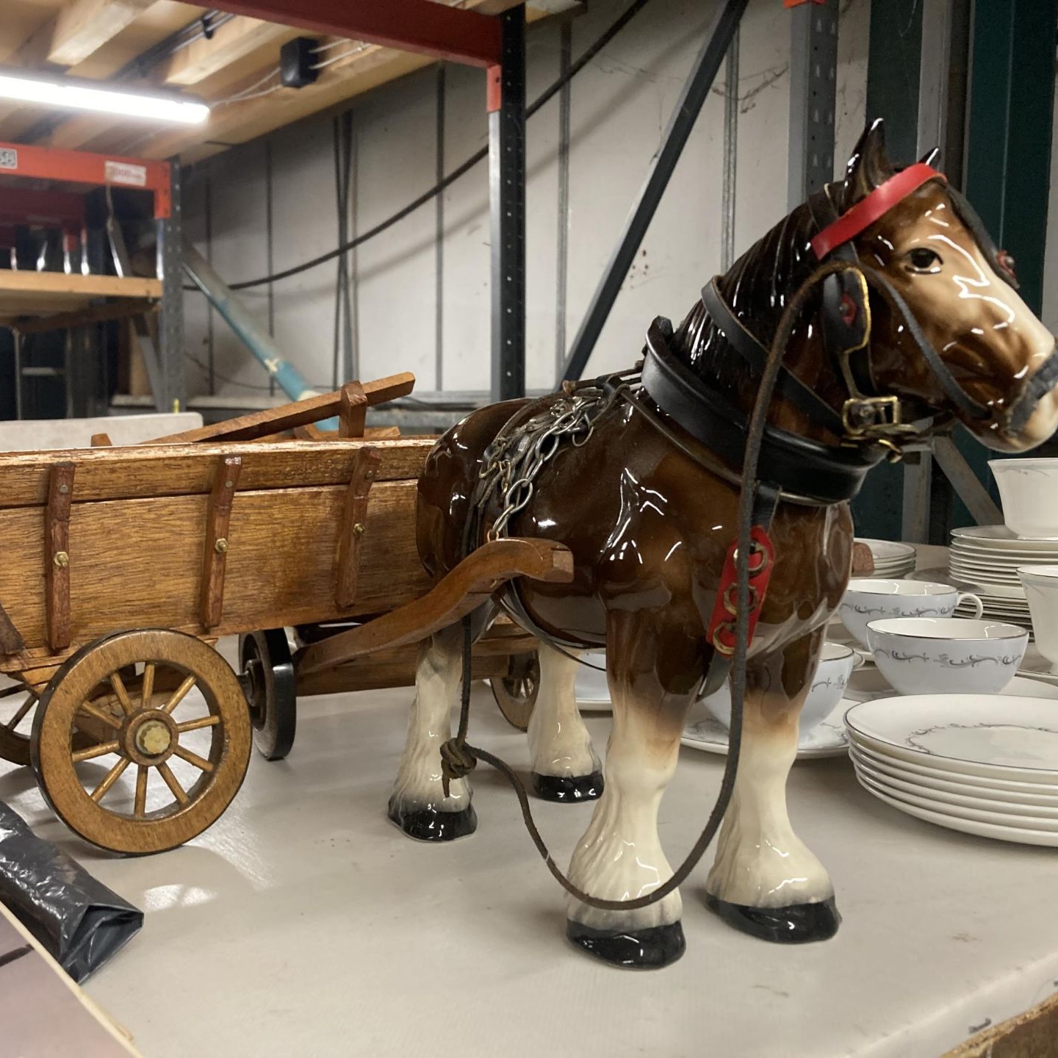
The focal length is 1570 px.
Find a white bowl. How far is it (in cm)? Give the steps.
Location: (948, 653)
Endpoints: (873, 651), (1023, 656)
Size in the image = sqrt((1023 - 873)**2 + (656 - 651)**2) = 150 px
Physical size ~ 8.5 cm
Depth = focal length * physical size / size in the image = 1570 * 8.5 / 150 = 89.0 cm
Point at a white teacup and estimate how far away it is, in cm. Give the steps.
Location: (818, 690)
Endpoints: (710, 714), (856, 666)
Size in the image = sqrt((856 - 710)**2 + (714 - 666)**2) = 154 px
Physical size ~ 8.3 cm
Depth = focal length * physical size / size in the image = 1570 * 8.3 / 154 = 84.6 cm
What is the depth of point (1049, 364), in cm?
62.9
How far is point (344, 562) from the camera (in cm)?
88.6
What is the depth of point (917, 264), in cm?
63.7
